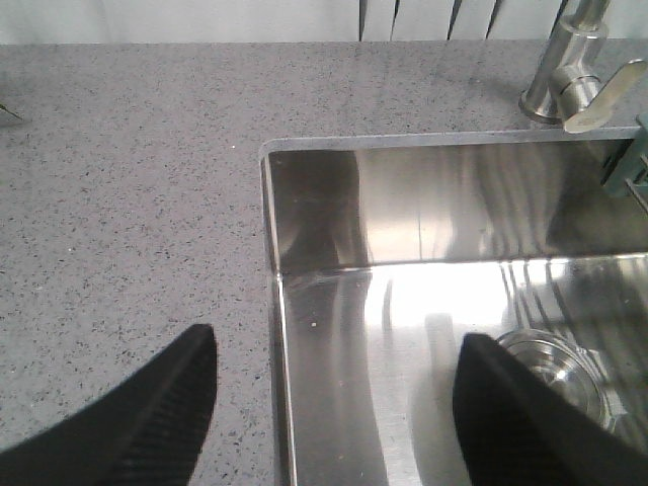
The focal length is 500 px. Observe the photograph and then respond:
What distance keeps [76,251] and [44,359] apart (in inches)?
3.27

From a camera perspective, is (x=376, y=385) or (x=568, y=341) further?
(x=568, y=341)

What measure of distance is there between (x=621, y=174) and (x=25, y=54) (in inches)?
24.69

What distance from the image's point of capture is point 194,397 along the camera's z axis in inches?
3.86

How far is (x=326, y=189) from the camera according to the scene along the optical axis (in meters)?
0.50

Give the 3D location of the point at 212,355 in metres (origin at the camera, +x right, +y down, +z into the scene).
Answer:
(-0.021, 0.030, 0.110)

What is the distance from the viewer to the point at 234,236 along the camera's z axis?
37.8 cm

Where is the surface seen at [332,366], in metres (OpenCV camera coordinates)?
(0.023, 0.151, 0.517)

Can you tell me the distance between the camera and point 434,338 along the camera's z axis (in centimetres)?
54.5

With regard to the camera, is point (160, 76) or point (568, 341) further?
point (568, 341)

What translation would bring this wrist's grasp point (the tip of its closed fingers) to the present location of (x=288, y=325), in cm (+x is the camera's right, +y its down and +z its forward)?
(-2.4, 8.5, 42.3)

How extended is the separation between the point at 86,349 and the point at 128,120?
22.6 cm

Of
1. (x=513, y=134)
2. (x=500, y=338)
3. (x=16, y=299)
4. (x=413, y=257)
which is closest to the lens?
(x=16, y=299)

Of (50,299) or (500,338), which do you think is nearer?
(50,299)

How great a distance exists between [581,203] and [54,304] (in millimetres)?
524

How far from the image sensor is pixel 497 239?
0.59 m

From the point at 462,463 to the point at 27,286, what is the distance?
39.5cm

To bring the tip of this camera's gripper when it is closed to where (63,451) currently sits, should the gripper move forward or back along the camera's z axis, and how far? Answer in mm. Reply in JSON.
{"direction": "back", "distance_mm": 55}

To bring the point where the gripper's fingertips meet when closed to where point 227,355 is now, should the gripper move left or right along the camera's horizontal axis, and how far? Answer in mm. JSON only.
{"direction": "left", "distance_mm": 52}

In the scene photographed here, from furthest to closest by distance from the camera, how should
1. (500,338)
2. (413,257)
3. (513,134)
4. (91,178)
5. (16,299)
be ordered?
(413,257) → (500,338) → (513,134) → (91,178) → (16,299)

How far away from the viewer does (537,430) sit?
0.269 ft

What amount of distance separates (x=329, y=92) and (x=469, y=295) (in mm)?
283

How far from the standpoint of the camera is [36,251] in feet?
1.18

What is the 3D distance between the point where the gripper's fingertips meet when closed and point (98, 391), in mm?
227

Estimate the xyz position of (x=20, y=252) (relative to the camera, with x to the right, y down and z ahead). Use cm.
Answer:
(-20.5, 2.4, 35.9)

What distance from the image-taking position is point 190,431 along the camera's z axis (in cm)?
9.8

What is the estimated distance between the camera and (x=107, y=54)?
52.6cm
